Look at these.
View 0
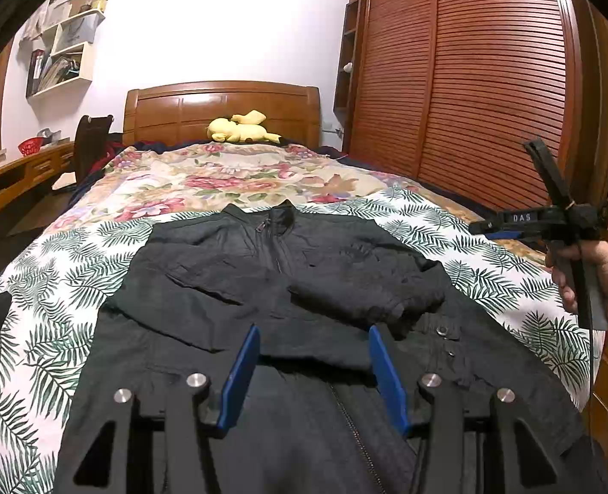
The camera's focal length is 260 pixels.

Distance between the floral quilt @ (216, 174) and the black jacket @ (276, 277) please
85.4 centimetres
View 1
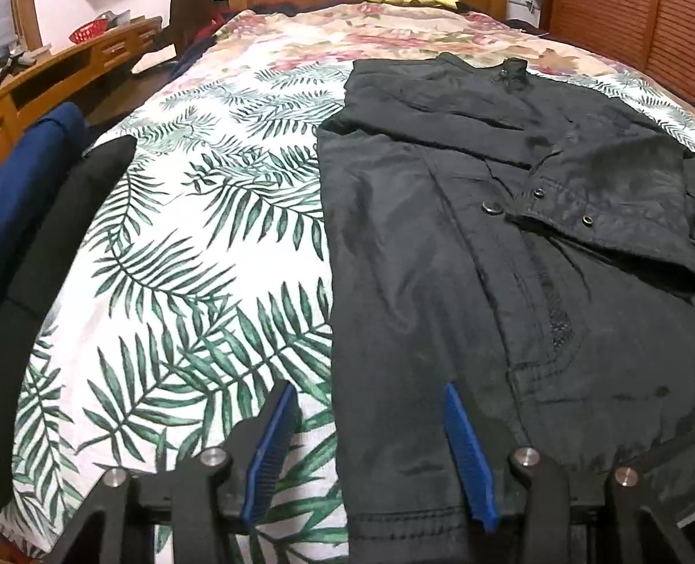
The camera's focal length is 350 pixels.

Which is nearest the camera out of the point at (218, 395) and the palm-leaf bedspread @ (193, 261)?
the point at (218, 395)
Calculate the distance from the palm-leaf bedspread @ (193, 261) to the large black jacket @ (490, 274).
17.0 centimetres
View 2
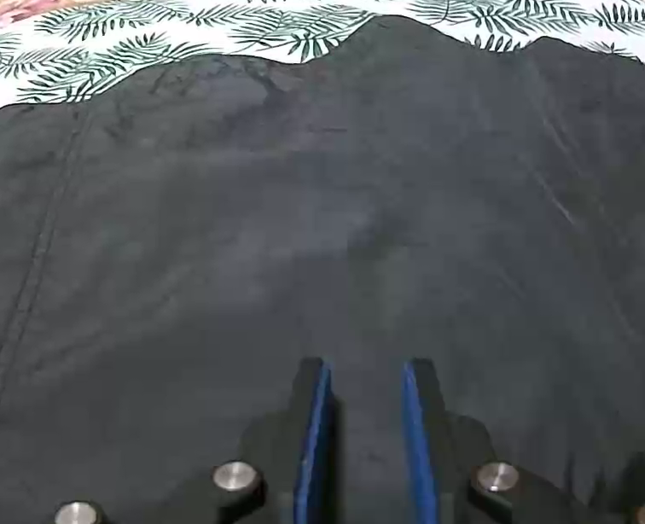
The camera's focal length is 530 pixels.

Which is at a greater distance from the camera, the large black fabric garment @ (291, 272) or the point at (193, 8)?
the point at (193, 8)
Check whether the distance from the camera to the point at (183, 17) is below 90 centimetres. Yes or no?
yes
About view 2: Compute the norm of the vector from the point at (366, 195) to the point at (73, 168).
13.9 centimetres
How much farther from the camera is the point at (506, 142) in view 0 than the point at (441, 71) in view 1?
21.5 centimetres
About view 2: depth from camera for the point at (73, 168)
22.5 centimetres
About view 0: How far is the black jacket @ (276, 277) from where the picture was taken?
38.1 centimetres
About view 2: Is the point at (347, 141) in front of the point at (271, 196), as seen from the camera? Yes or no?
no
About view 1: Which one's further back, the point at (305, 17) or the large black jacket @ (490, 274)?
the point at (305, 17)
